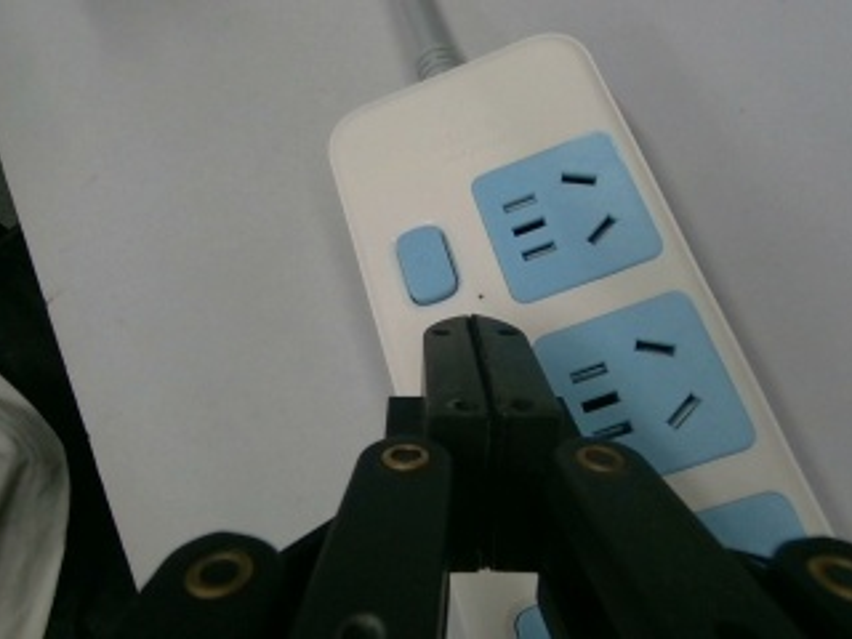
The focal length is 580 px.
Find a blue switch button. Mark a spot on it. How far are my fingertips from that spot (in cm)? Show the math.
Where the fingertips would meet: at (454, 353), depth ~ 11.2 cm
Blue switch button: at (424, 264), depth ~ 13.5 cm
Forward = object depth - fingertip depth = 13.5 - 11.2 = 2.3 cm
Right of the fingertips ~ -0.5 cm
Down from the fingertips ~ -1.9 cm
Total distance = sqrt(forward**2 + right**2 + down**2) = sqrt(2.3**2 + (-0.5)**2 + (-1.9)**2) = 3.0 cm
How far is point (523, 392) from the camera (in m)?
0.076
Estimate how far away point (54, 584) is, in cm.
27.2
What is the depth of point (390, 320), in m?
0.135
